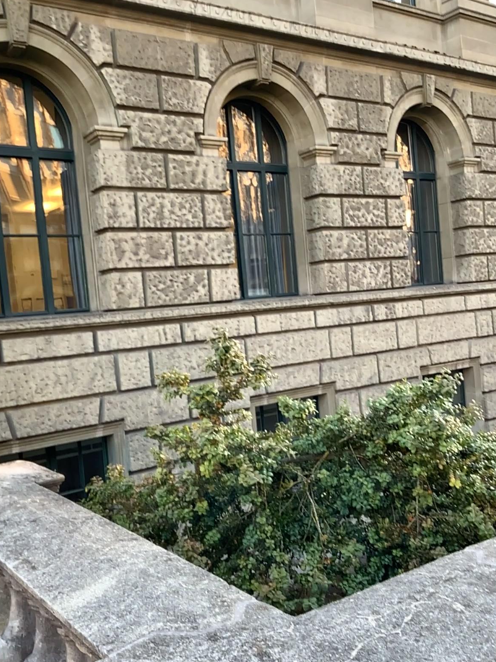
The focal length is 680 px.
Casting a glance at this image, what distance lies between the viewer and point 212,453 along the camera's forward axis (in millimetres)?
2649

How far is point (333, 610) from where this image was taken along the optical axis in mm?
1357

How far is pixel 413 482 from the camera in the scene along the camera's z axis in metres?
2.89

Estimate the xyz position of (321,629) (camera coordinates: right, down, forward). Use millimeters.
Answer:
(134, 547, 1252)

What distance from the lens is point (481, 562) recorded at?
1.51 m

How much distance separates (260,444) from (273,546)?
0.48m

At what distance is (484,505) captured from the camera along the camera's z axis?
9.46ft

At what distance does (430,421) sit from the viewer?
259 cm

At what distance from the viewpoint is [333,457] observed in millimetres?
3361

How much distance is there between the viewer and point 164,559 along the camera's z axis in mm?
1678

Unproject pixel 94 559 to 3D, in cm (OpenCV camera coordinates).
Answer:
(-38, 57, 170)

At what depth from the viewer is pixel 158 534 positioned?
10.0 ft

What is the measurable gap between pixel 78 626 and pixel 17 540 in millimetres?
604

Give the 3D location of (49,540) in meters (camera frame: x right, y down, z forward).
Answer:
(-0.55, 0.58, 1.87)
